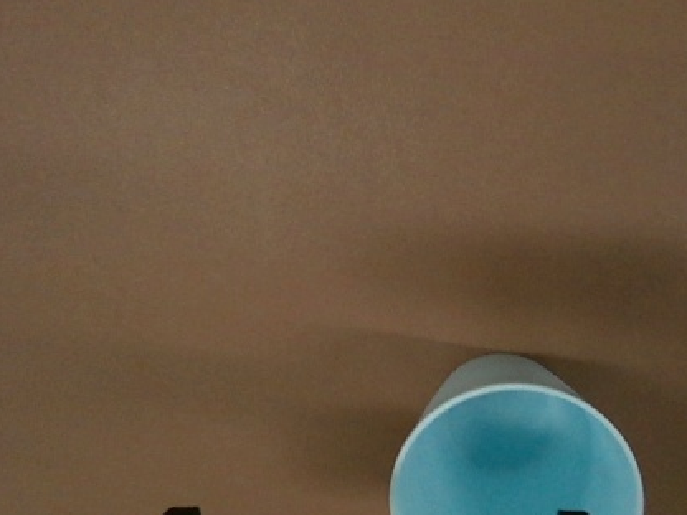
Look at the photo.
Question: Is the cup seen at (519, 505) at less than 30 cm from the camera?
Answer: Yep.

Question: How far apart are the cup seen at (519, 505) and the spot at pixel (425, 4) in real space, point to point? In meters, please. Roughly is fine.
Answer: I'd say 0.20 m.

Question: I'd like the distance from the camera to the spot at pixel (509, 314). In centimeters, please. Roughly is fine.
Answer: 26 cm.

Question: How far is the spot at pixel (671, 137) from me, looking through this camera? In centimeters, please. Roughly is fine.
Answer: 24 cm.

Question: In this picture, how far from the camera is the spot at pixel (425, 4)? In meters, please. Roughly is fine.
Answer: About 0.26 m from the camera.

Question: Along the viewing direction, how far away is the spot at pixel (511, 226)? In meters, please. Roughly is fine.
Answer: Estimated at 0.26 m.

